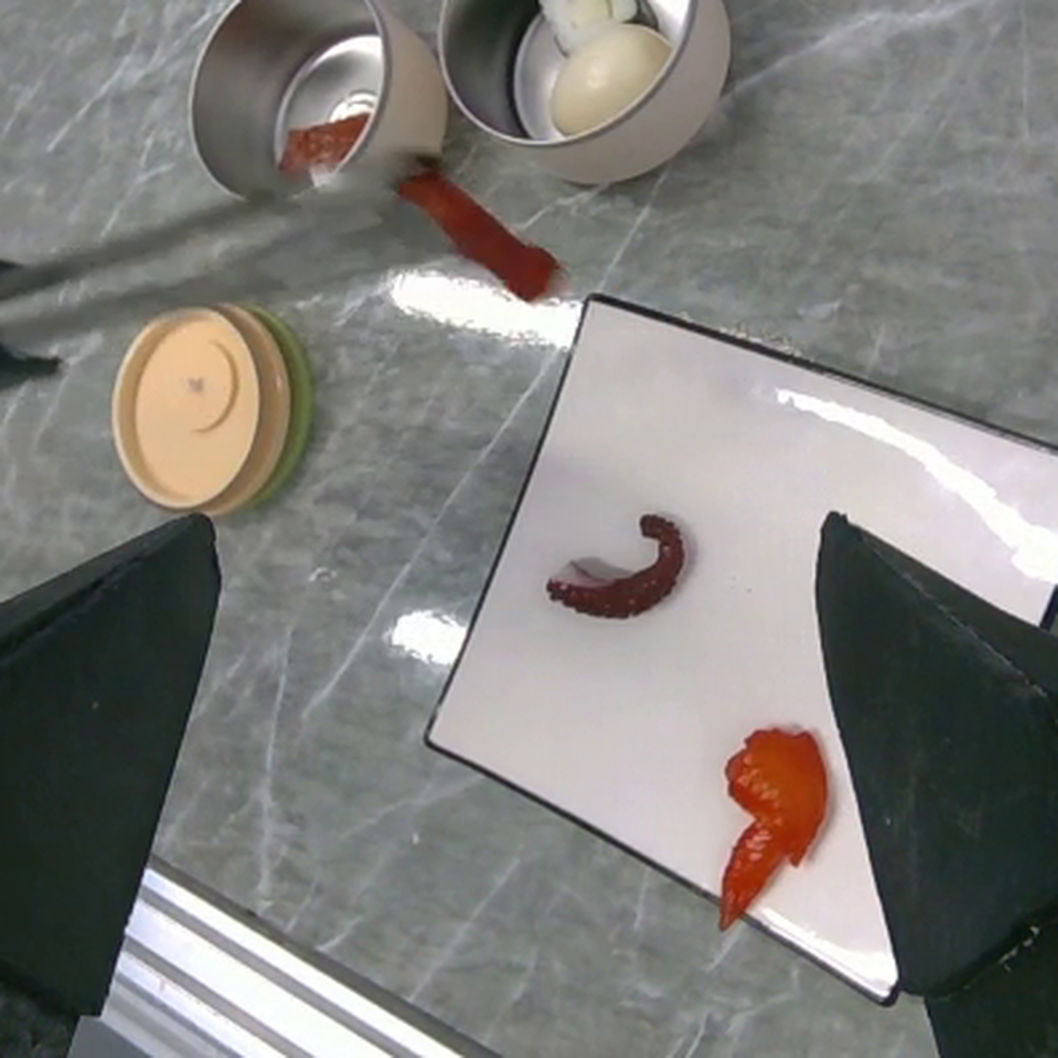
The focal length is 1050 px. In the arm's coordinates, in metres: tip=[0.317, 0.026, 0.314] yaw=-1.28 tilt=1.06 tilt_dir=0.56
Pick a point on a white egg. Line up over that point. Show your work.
White egg: pixel (614, 70)
Spot straight below the gripper: (865, 546)
Gap right in the image ≈ -0.089 m
Gap up in the image ≈ 0.199 m
Image right, in the arm's axes = (cos(yaw), sin(yaw)) = (cos(-1.28), sin(-1.28)) = (0.287, -0.958)
Image up, in the arm's axes = (-sin(yaw), cos(yaw)) = (0.958, 0.287)
Move = gap right · image right + gap up · image up = -0.089 · (0.287, -0.958) + 0.199 · (0.958, 0.287) = (0.165, 0.142) m
New position = tip + move = (0.317, 0.026) + (0.165, 0.142) = (0.482, 0.168) m
Distance to move = √(0.165² + 0.142²) = 0.218 m
Already lined up (within 0.02 m)? 0.218 ≥ 0.02, so no
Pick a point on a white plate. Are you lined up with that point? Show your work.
White plate: pixel (614, 723)
Spot straight below the gripper: (865, 546)
Gap right in the image ≈ -0.103 m
Gap up in the image ≈ -0.075 m
Image right, in the arm's axes = (cos(yaw), sin(yaw)) = (cos(-1.28), sin(-1.28)) = (0.287, -0.958)
Image up, in the arm's axes = (-sin(yaw), cos(yaw)) = (0.958, 0.287)
Move = gap right · image right + gap up · image up = -0.103 · (0.287, -0.958) + (-0.075) · (0.958, 0.287) = (-0.101, 0.077) m
New position = tip + move = (0.317, 0.026) + (-0.101, 0.077) = (0.216, 0.103) m
Distance to move = √((-0.101)² + 0.077²) = 0.127 m
Lined up (within 0.02 m)? 0.127 ≥ 0.02, so no
